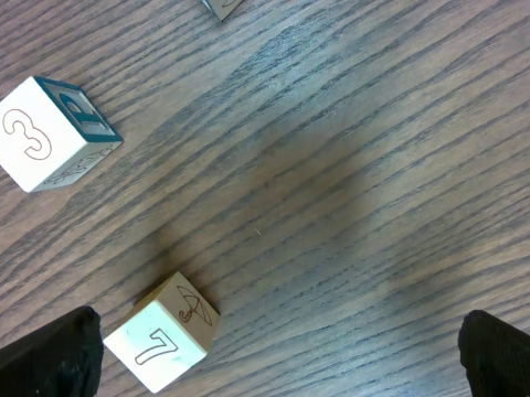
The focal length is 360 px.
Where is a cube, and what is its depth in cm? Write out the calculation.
Position in the image: (45, 132)
Edge pixels: (5, 169), (87, 99)
Size in pixels = sqrt((87 - 5)^2 + (169 - 99)^2) = 108 px
Real size ≈ 3.9 cm
Distance from the camera = focal length * real size / size in pixels = 360 * 3.9 / 108 = 13.0 cm
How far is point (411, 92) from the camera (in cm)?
14.9
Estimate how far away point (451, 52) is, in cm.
14.6
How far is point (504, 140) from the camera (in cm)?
15.3
